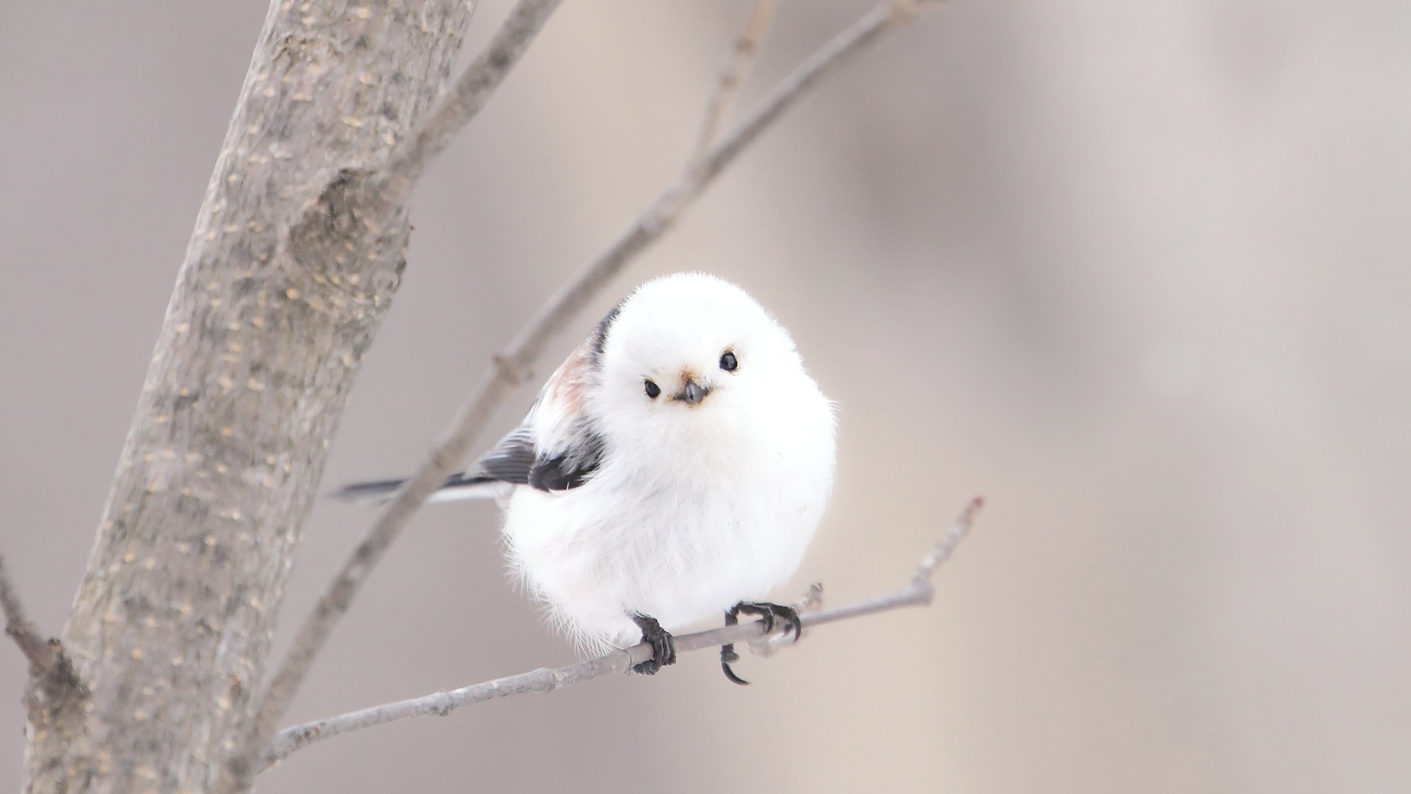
To fit around the white fluffy bird, the fingers should spread six centimetres.
